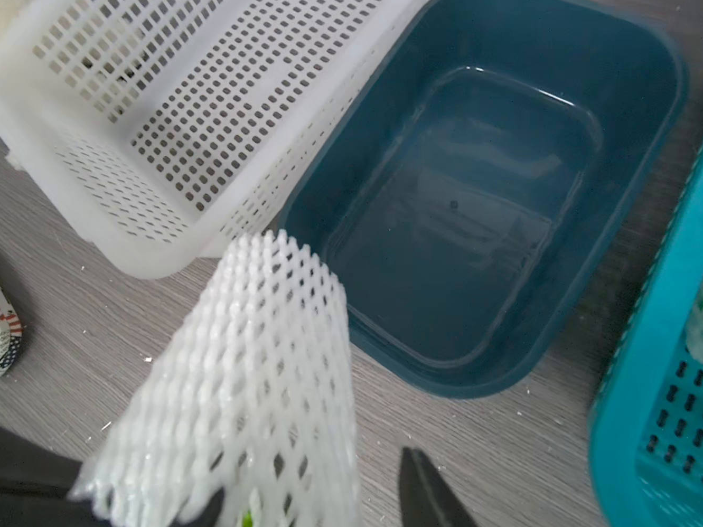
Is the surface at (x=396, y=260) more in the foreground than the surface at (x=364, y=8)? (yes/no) Yes
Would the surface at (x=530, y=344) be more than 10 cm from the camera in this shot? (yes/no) Yes
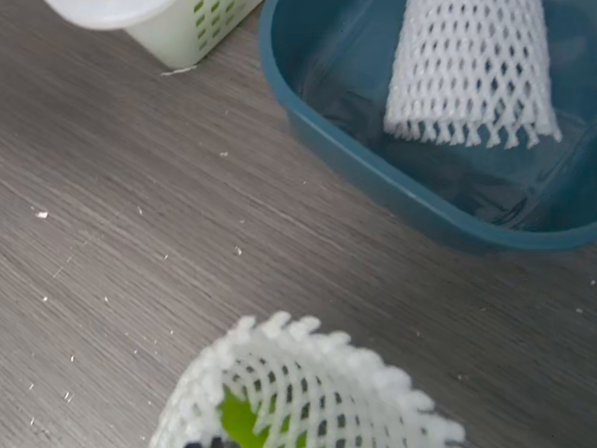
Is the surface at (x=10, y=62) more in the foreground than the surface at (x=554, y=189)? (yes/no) No
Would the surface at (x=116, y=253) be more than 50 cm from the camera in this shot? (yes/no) No
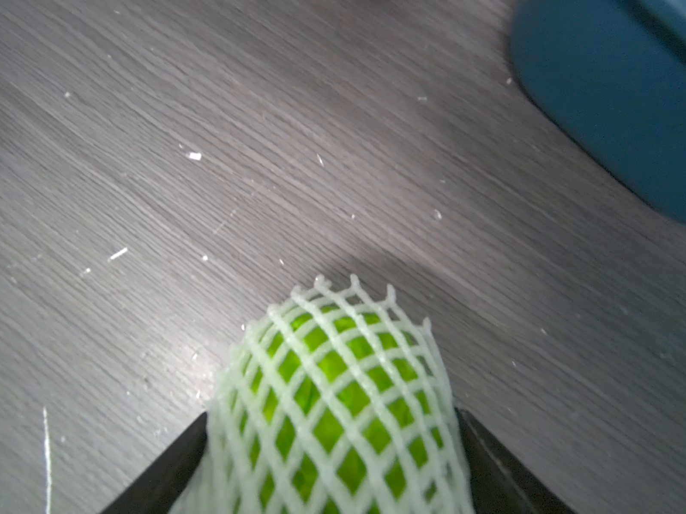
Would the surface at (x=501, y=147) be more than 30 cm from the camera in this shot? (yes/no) No
